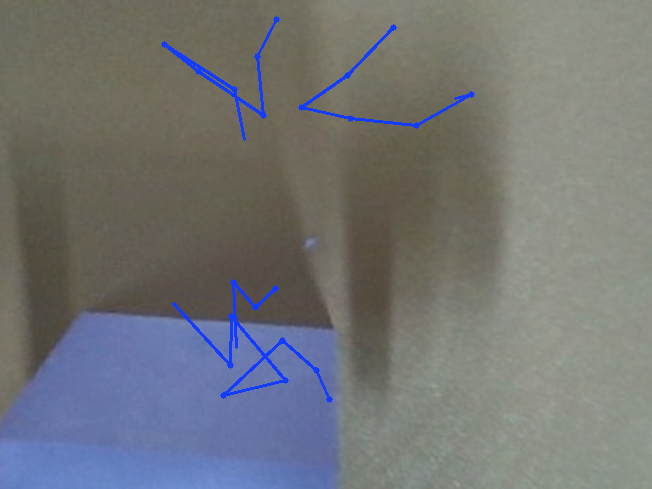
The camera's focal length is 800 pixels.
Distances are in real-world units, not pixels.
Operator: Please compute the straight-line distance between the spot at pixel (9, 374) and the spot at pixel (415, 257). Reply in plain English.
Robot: It comes to 0.100 m.
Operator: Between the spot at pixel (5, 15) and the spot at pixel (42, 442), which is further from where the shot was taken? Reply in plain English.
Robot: My answer is the spot at pixel (5, 15).
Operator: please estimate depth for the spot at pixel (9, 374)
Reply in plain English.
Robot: 0.187 m, roughly.
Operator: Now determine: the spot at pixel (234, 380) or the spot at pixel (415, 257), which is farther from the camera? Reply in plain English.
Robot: The spot at pixel (415, 257), I'd say.
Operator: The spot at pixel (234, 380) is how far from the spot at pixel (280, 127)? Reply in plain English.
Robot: I get 0.054 m.
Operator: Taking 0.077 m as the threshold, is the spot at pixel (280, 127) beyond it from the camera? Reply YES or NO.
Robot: YES
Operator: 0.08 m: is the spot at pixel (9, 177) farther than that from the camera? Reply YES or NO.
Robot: YES
